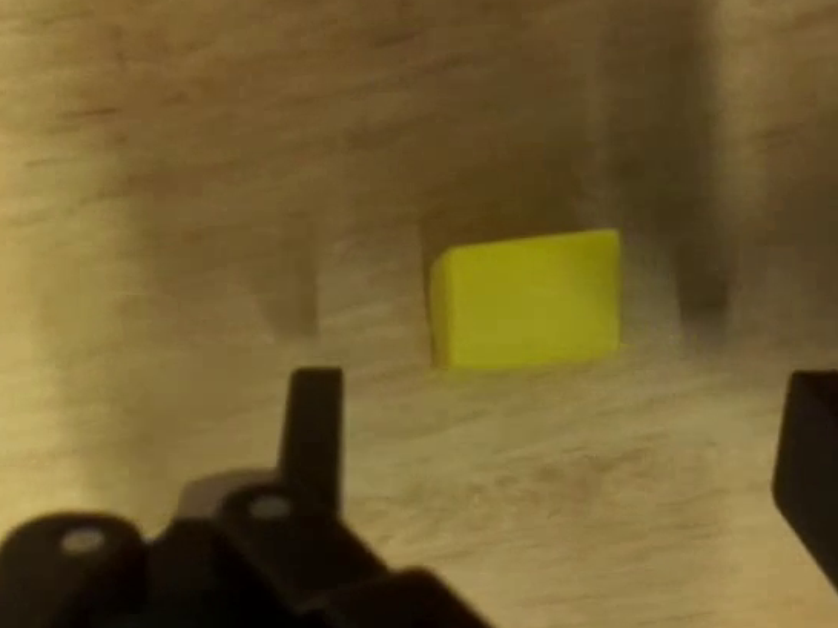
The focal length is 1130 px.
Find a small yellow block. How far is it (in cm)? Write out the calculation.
Location: (521, 290)
Opposite edges: (521, 240), (532, 365)
Span in the image = √((532 − 521)² + (365 − 240)²) = 125 px
Actual span ≈ 1.9 cm
Depth = focal length × actual span ÷ span in the image = 1130 × 1.9 ÷ 125 = 17.2 cm
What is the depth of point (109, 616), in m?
0.104
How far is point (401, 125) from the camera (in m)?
0.177
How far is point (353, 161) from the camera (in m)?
0.179
